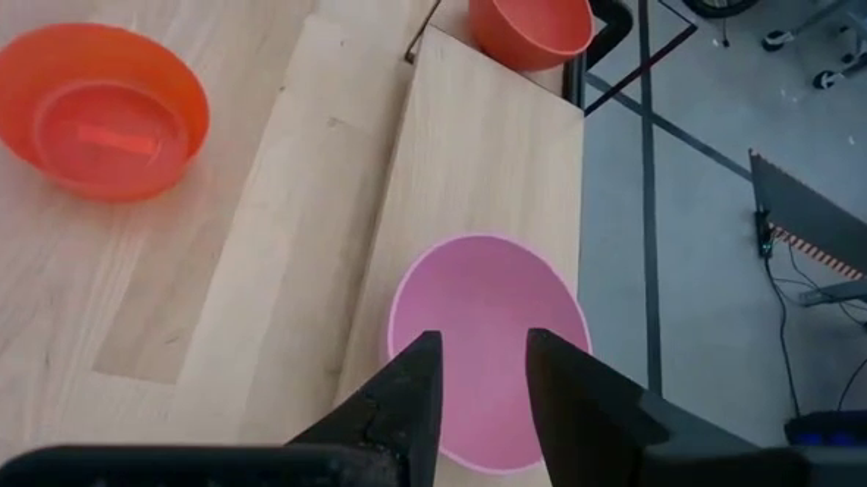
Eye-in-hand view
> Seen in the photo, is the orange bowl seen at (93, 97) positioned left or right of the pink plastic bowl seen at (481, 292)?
Left.
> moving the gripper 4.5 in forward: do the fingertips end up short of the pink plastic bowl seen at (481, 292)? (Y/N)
Y.
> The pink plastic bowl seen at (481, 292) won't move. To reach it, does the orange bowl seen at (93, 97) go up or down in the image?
Down.
